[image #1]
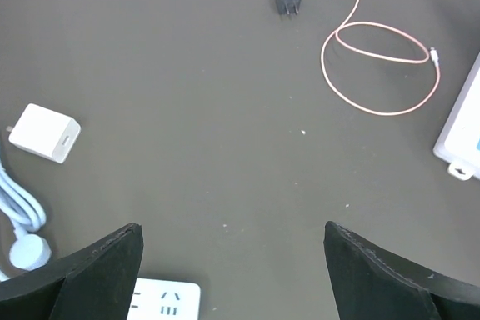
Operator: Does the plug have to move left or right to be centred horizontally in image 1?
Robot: right
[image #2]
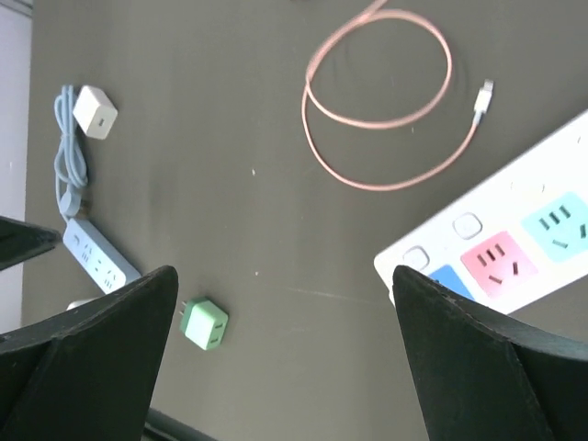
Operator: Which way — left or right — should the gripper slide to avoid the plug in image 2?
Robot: right
